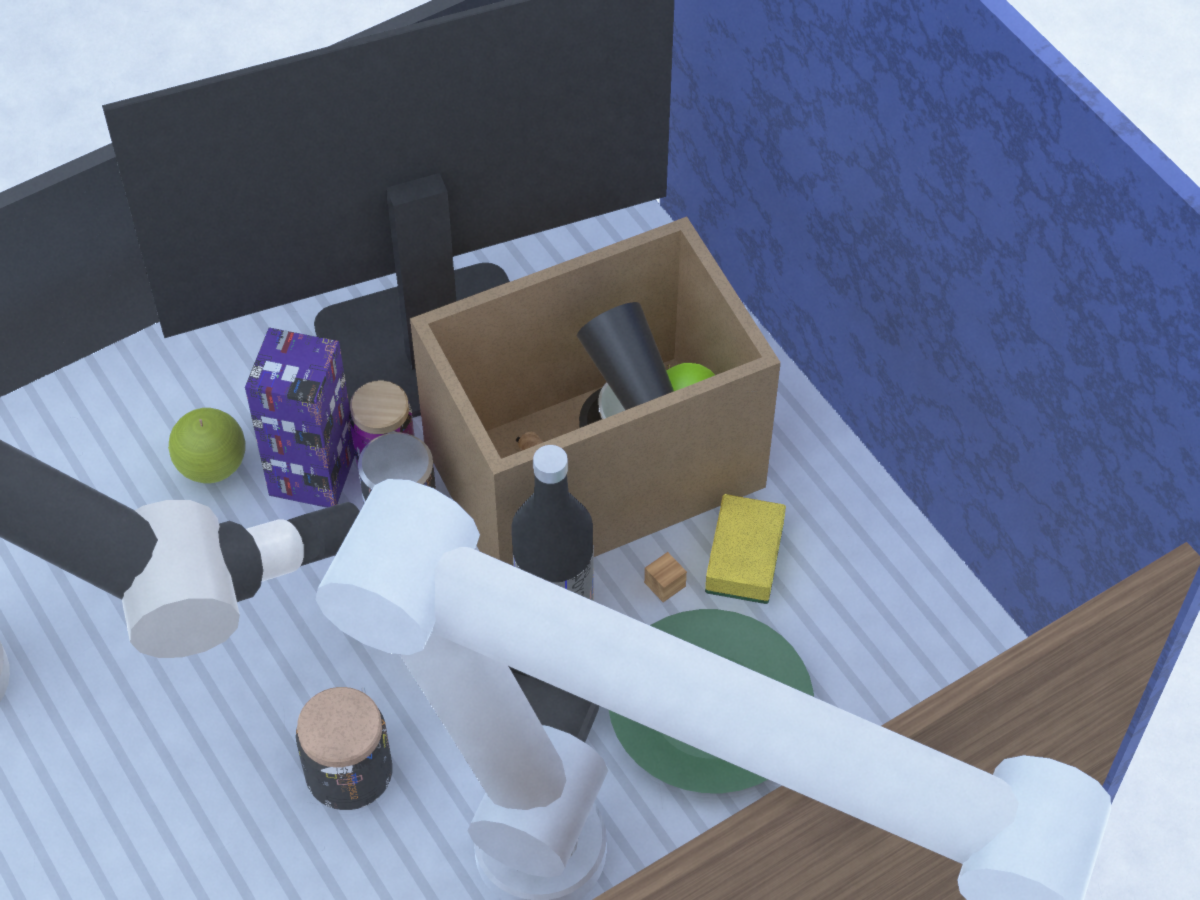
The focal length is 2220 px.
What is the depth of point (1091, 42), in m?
3.905
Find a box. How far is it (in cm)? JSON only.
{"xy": [301, 417], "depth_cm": 216.2}
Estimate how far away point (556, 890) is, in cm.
202.4
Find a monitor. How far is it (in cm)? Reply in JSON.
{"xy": [393, 165], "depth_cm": 215.0}
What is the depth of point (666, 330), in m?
2.349
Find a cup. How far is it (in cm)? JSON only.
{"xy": [626, 354], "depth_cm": 216.8}
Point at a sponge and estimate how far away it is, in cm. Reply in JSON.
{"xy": [745, 549], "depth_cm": 222.7}
